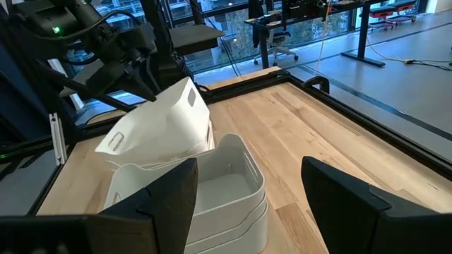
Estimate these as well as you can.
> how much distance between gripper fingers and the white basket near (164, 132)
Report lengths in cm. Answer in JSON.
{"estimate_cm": 27.3}
